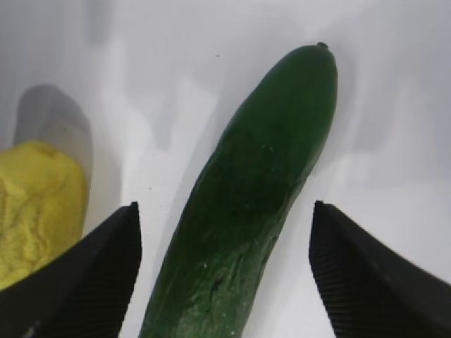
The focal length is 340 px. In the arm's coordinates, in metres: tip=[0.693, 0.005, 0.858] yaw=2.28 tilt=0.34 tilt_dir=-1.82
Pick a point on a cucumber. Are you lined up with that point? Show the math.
Cucumber: pixel (246, 212)
Spot straight below the gripper: (223, 228)
Gap right in the image ≈ 0.008 m
Gap up in the image ≈ 0.006 m
Image right, in the arm's axes = (cos(yaw), sin(yaw)) = (cos(2.28), sin(2.28)) = (-0.651, 0.759)
Image up, in the arm's axes = (-sin(yaw), cos(yaw)) = (-0.759, -0.651)
Move = gap right * image right + gap up * image up = 0.008 * (-0.651, 0.759) + 0.006 * (-0.759, -0.651) = (-0.010, 0.002) m
Target = tip + move = (0.693, 0.005) + (-0.010, 0.002) = (0.683, 0.007) m
Distance to move = sqrt((-0.010)^2 + 0.002^2) = 0.010 m
Lined up (within 0.02 m)? 0.010 < 0.02, so yes
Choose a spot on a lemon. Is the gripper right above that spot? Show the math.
Lemon: pixel (35, 204)
Spot straight below the gripper: (223, 228)
Gap right in the image ≈ -0.075 m
Gap up in the image ≈ 0.005 m
Image right, in the arm's axes = (cos(yaw), sin(yaw)) = (cos(2.28), sin(2.28)) = (-0.651, 0.759)
Image up, in the arm's axes = (-sin(yaw), cos(yaw)) = (-0.759, -0.651)
Move = gap right * image right + gap up * image up = -0.075 * (-0.651, 0.759) + 0.005 * (-0.759, -0.651) = (0.045, -0.060) m
Target = tip + move = (0.693, 0.005) + (0.045, -0.060) = (0.738, -0.055) m
Distance to move = sqrt(0.045^2 + (-0.060)^2) = 0.075 m
Lined up (within 0.02 m)? 0.075 >= 0.02, so no
